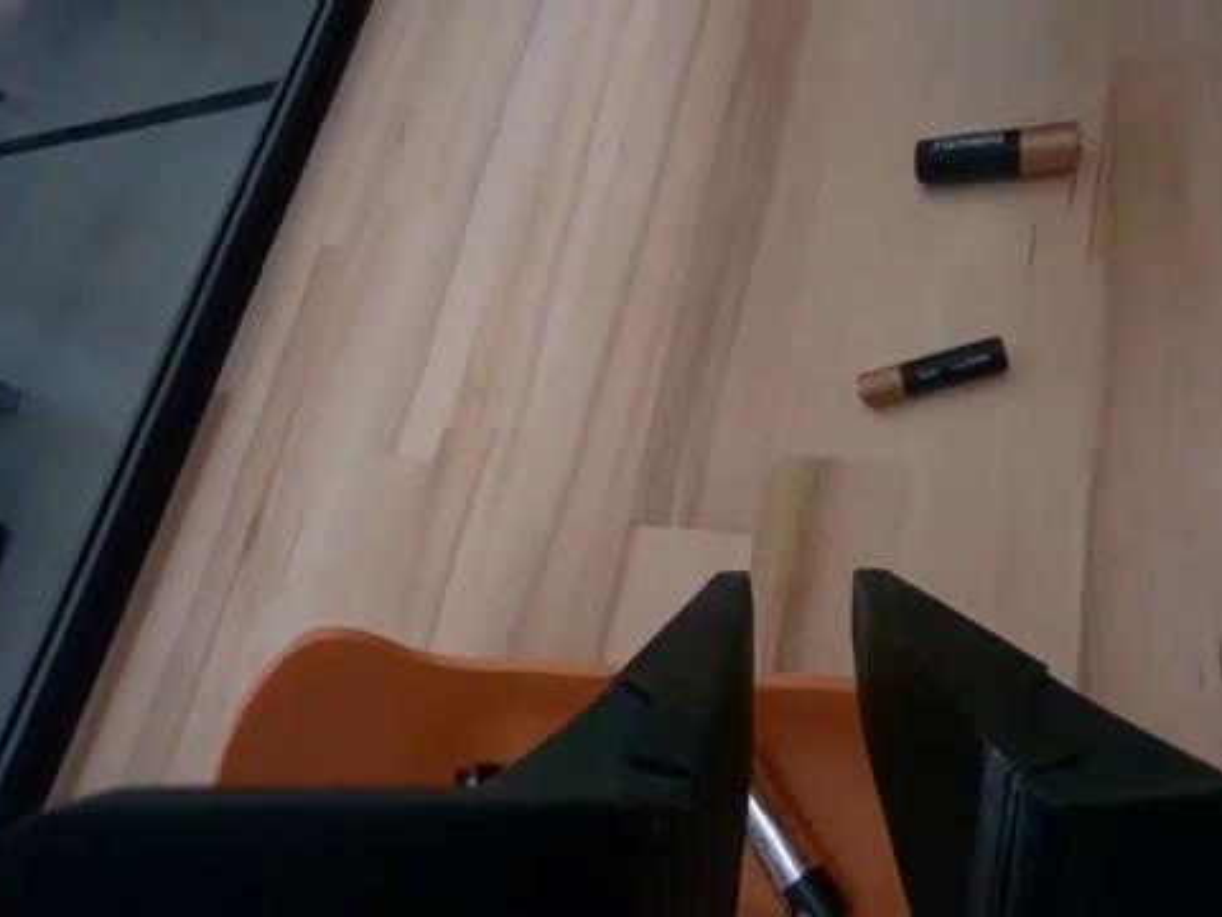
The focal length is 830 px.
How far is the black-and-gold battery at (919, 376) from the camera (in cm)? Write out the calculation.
Physical span ≈ 4.3 cm
Edge pixels: (859, 394), (1006, 352)
Apparent span = √((1006 − 859)² + (394 − 352)²) = 153 px
Distance from the camera = focal length × physical span / apparent span = 830 × 4.3 / 153 = 23.3 cm
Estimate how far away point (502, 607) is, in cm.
28.1
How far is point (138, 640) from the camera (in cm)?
35.2
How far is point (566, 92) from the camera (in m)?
0.365
